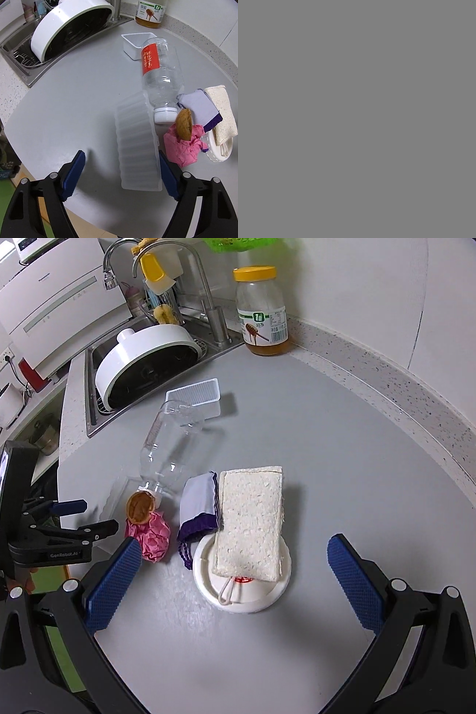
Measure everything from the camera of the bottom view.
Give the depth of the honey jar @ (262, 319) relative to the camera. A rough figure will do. The camera is 0.31 m from the honey jar @ (262, 319).
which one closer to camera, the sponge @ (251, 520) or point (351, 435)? the sponge @ (251, 520)
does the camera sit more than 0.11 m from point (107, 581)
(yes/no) no
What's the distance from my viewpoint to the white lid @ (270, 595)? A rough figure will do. I'd estimate 0.18 m.
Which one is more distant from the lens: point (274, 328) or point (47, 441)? Point (47, 441) is the more distant one.
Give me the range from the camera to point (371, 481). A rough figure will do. The depth is 0.23 m.
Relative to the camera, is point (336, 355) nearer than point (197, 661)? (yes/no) no
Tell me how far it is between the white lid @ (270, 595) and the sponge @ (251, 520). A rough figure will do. My estimate is 0.07 m.
